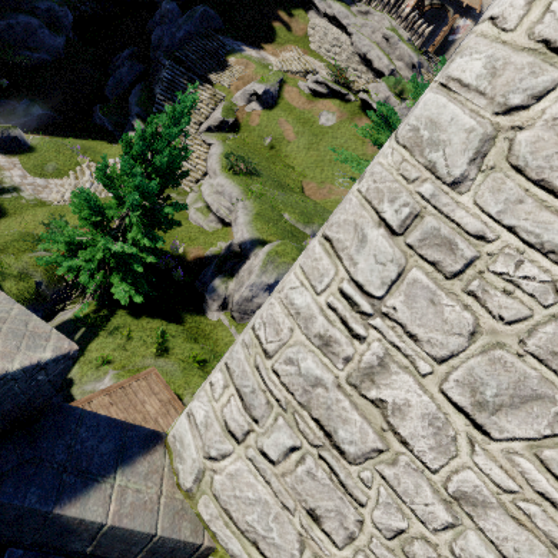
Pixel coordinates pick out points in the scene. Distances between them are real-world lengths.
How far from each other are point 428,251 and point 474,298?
1.28 ft

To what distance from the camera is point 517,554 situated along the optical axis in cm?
307

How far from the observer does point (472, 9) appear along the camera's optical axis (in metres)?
35.5

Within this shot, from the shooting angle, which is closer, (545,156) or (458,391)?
(545,156)

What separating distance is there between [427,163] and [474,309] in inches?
37.8

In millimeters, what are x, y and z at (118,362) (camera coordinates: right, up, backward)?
(-4850, -2416, -13963)

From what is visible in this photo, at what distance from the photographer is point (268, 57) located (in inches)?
1232

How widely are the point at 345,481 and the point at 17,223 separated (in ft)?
60.8

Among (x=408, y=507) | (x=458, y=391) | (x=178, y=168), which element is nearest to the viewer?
(x=458, y=391)

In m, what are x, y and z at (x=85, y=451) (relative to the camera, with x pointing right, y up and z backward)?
(-1.76, -1.52, -4.29)

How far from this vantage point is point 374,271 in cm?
320

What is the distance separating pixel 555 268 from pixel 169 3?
108ft

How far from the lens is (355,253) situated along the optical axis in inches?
130

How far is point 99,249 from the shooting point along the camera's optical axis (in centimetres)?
1465

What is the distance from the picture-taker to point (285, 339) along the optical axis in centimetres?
373

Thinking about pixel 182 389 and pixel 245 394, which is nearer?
pixel 245 394

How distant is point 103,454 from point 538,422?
3.55 meters

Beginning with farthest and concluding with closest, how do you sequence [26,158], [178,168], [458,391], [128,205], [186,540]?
[26,158] → [178,168] → [128,205] → [186,540] → [458,391]

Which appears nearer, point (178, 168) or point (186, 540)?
point (186, 540)

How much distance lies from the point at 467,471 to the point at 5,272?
50.5ft

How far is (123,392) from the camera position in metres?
11.1

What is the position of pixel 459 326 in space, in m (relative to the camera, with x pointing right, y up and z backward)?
(1.13, -0.28, -2.98)

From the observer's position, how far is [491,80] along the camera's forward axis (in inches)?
105
